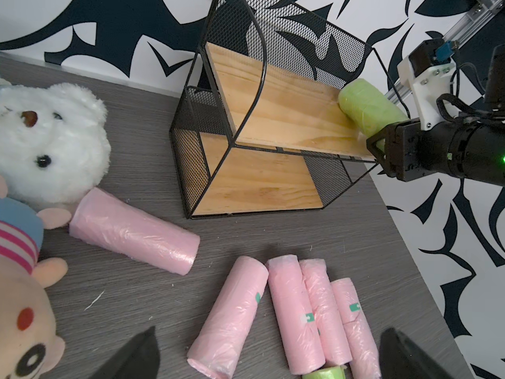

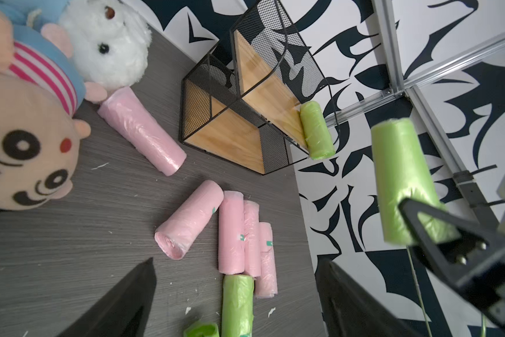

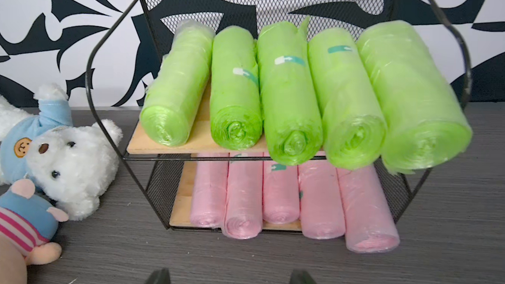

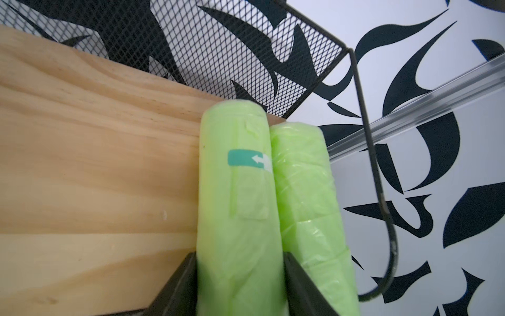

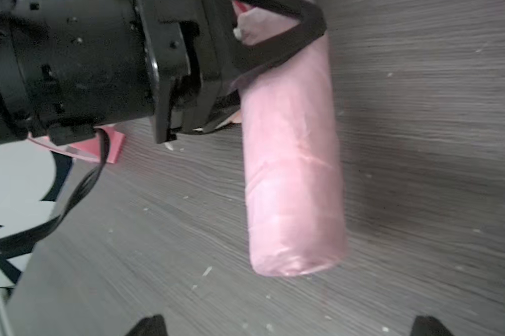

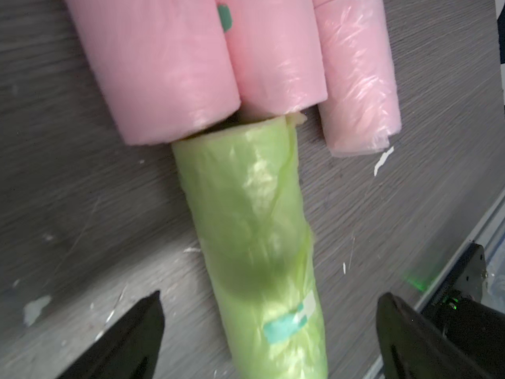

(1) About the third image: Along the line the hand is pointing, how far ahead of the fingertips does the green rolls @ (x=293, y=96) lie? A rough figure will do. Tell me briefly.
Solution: About 123mm.
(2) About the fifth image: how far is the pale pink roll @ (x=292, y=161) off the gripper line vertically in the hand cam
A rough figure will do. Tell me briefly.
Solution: Nudge it 9mm up.
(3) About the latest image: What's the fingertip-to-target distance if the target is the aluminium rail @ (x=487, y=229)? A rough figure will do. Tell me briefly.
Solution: I'd put it at 410mm.
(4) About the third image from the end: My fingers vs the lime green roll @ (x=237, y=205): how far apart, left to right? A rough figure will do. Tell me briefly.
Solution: Roughly 3mm left for the lime green roll @ (x=237, y=205).
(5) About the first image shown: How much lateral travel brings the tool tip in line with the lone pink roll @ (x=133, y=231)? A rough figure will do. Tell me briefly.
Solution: It's 148mm left.
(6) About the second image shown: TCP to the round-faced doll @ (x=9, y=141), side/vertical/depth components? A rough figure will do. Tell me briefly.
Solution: 163mm left, 38mm up and 71mm forward to reach the round-faced doll @ (x=9, y=141).
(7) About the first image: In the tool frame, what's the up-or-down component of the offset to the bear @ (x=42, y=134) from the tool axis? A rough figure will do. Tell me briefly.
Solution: A correction of 27mm up.
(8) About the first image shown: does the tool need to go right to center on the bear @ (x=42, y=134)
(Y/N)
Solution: N
